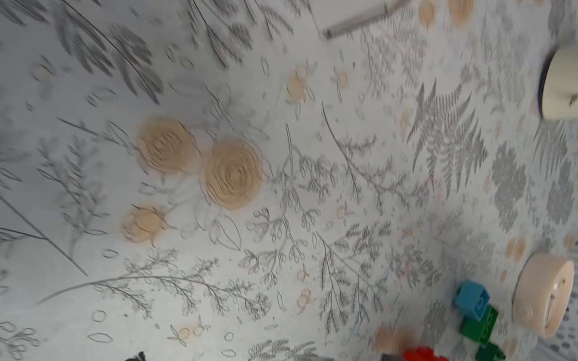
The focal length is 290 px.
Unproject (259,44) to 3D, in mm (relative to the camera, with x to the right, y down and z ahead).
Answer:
(-18, -72, 171)

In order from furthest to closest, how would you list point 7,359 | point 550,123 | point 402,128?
1. point 550,123
2. point 402,128
3. point 7,359

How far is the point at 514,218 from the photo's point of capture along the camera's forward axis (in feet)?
1.395

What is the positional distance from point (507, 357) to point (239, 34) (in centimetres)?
60.9

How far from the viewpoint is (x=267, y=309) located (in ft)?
0.634

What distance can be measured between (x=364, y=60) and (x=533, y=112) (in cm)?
31.9

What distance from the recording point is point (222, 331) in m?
0.174

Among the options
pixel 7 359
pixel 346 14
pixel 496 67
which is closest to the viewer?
pixel 7 359

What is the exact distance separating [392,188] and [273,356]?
0.159 metres

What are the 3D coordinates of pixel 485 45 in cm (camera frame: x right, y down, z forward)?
(18.9, -12.2, 31.9)

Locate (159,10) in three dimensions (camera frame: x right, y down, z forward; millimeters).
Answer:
(-62, -74, 137)

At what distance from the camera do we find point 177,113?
146mm

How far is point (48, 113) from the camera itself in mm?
114

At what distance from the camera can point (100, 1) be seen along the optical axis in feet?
0.402

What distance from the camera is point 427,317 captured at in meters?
0.323

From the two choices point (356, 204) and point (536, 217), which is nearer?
point (356, 204)

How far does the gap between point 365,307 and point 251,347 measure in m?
0.113

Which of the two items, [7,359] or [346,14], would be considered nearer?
[7,359]

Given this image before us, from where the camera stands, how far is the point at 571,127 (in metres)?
0.510

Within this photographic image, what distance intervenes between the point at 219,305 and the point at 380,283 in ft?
0.510

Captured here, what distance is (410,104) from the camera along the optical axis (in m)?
0.260

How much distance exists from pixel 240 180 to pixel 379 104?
0.129 metres

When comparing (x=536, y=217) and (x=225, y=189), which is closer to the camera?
(x=225, y=189)
